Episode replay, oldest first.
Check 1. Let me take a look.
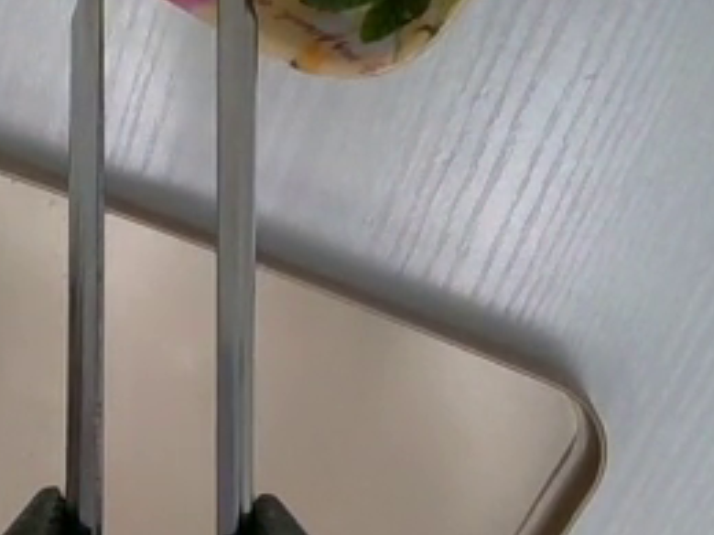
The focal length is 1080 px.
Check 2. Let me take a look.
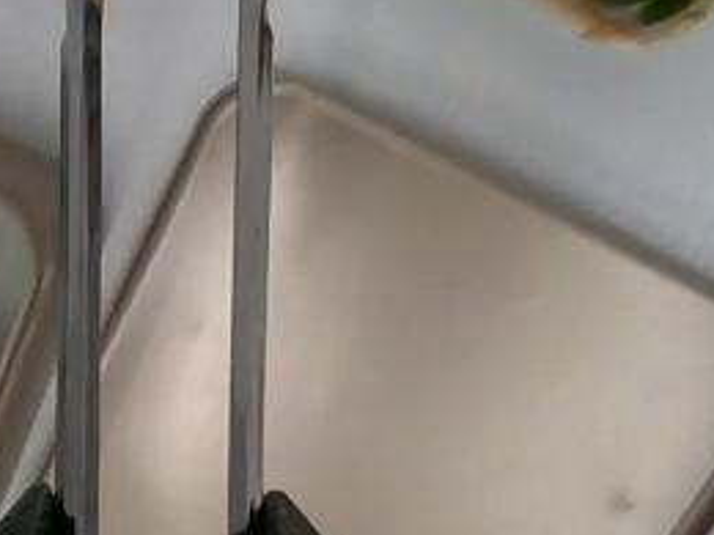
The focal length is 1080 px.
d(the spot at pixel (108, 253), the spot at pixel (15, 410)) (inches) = 2.3
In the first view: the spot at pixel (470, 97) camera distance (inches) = 9.2
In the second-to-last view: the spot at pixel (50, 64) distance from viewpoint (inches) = 8.8
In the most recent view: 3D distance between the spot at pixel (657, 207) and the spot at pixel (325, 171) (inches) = 3.6
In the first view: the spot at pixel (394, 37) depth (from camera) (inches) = 8.4
